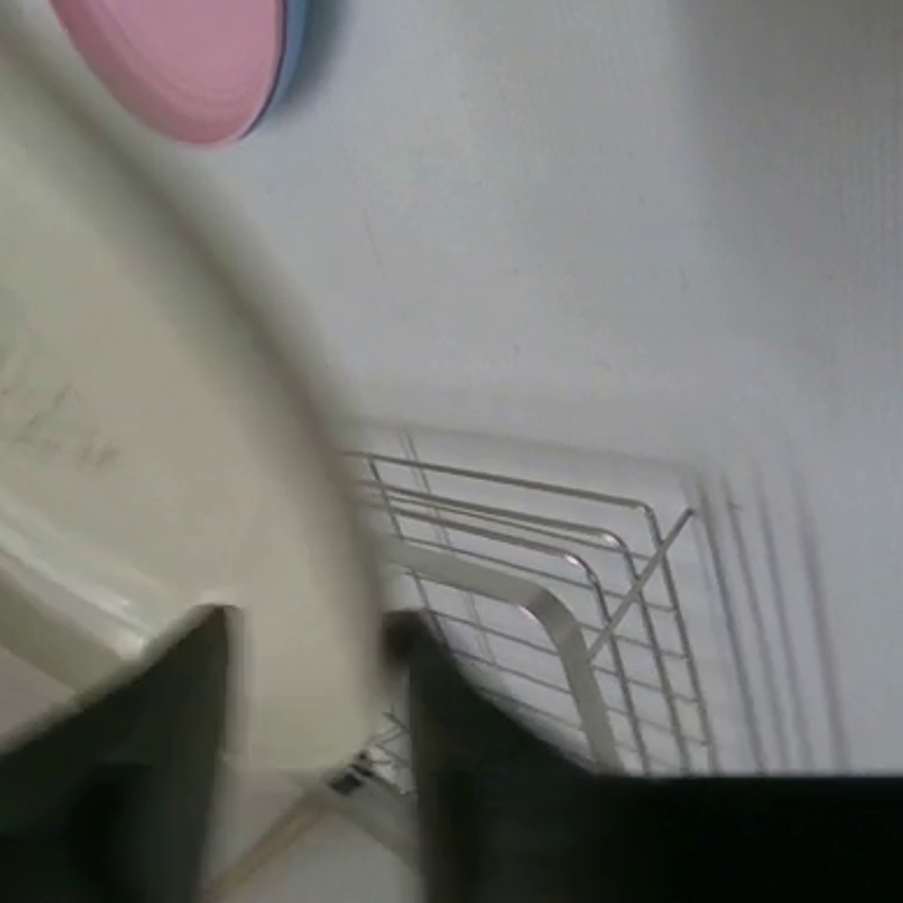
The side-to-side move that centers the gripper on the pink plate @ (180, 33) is 3.3 in left.
